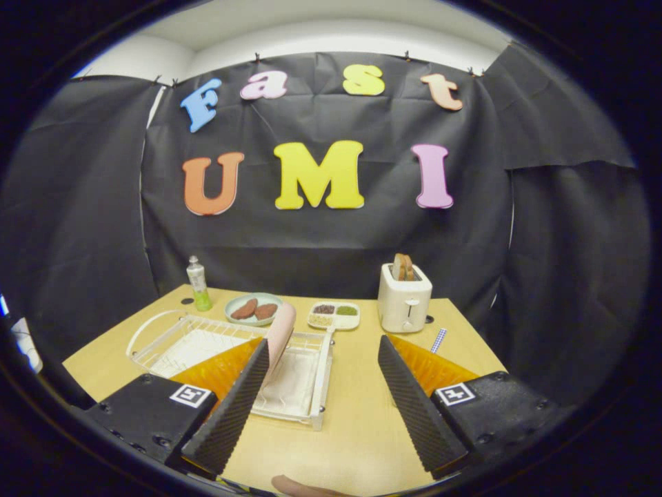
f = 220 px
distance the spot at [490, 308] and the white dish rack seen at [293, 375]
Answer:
1.029 meters
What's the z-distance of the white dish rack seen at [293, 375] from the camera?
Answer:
0.387 meters
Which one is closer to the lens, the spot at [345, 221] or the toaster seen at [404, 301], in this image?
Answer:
the toaster seen at [404, 301]
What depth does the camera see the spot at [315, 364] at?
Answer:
0.427 meters
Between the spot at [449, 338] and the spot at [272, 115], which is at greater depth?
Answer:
the spot at [272, 115]
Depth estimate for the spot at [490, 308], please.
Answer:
0.880 meters
